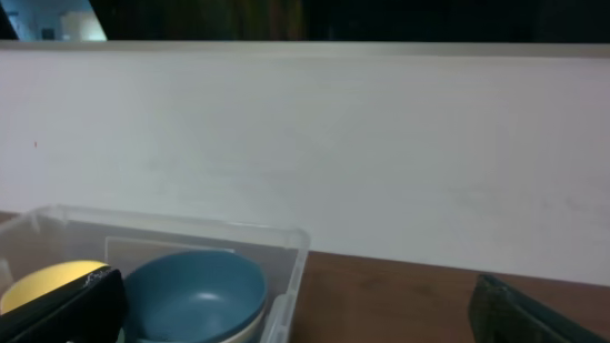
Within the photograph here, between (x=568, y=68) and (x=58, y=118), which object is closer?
(x=568, y=68)

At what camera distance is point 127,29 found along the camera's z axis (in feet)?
2.157

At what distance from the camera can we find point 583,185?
563 millimetres

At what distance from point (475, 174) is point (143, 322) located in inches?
20.36

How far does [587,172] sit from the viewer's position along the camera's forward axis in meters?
0.558

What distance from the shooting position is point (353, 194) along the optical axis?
2.060 ft

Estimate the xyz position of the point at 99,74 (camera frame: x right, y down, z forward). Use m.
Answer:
(-0.385, -0.181, 0.656)

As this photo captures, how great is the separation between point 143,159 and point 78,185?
18.0 cm

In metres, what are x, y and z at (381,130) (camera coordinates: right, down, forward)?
(0.124, -0.067, 0.590)

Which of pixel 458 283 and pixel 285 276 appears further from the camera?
pixel 458 283

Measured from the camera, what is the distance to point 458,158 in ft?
1.915

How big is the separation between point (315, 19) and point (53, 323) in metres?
0.598

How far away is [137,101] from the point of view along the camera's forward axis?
2.146 ft

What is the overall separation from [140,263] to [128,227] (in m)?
0.056

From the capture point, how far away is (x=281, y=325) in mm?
287

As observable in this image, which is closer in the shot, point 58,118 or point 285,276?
point 285,276

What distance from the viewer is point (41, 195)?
2.515 feet

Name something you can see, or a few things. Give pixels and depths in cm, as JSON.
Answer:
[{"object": "blue bowl", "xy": [195, 300], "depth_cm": 44.7}, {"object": "white wall", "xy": [386, 148], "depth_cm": 59.7}, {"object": "container", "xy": [295, 262], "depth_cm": 40.5}]
